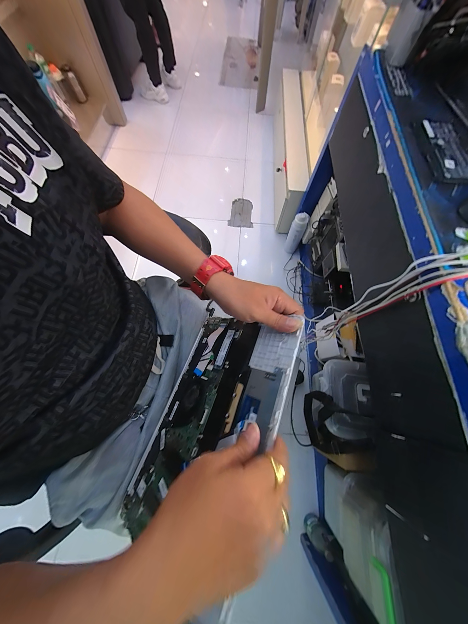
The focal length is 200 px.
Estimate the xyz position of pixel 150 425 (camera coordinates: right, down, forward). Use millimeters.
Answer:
(-153, 207, 367)

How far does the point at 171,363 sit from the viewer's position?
1.324 ft

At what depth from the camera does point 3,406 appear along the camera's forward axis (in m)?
0.185

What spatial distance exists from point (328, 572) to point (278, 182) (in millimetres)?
1832

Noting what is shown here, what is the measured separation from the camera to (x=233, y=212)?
140.4 cm

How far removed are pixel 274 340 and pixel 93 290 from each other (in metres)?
0.242

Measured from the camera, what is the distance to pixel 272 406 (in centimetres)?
23.2

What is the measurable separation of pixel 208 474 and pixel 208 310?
0.325m

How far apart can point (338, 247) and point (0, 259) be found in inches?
37.75

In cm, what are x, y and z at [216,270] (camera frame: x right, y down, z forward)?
(-2.7, -6.2, 29.7)

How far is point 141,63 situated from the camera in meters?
1.668

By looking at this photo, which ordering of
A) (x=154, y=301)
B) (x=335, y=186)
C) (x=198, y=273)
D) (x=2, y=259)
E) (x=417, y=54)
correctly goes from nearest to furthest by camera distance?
(x=2, y=259)
(x=198, y=273)
(x=154, y=301)
(x=417, y=54)
(x=335, y=186)

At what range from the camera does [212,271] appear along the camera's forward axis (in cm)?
29.6

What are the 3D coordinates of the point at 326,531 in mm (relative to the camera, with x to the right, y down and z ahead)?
(327, 780, 712)

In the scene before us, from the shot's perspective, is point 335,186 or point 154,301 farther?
point 335,186

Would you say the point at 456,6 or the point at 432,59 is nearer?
the point at 456,6

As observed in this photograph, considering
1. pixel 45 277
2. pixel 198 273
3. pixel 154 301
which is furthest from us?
pixel 154 301

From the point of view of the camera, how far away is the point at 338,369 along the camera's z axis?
704 millimetres

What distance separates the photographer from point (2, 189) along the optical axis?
0.165 meters

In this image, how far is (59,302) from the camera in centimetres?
22.6

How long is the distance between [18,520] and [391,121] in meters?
1.062

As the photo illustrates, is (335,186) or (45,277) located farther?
(335,186)

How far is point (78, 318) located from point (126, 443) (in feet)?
0.813
